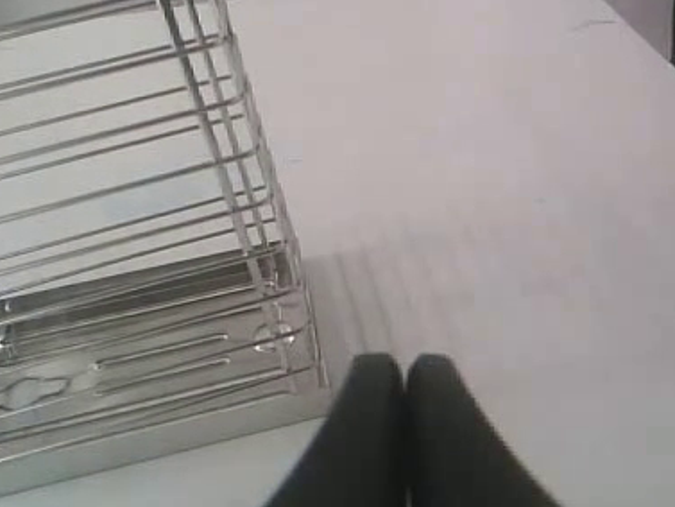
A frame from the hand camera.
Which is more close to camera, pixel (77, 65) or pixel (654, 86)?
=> Pixel (654, 86) is nearer the lens.
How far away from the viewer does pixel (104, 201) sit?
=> Around 503 millimeters.
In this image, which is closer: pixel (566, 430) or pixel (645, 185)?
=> Going with pixel (566, 430).
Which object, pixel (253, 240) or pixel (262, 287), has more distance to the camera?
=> Looks like pixel (253, 240).
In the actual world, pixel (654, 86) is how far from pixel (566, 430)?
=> 287 millimeters
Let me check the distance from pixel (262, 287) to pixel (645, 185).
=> It's about 218 millimeters.
